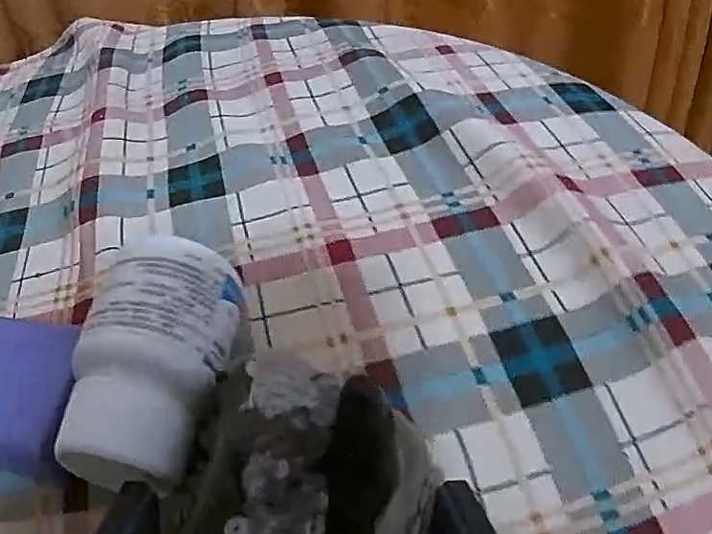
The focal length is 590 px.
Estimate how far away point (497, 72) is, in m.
0.222
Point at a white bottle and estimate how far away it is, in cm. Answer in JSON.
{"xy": [155, 370], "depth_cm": 11.9}
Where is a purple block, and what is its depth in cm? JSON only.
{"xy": [8, 395], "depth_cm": 13.4}
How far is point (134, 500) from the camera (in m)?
0.105
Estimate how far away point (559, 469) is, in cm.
12.3
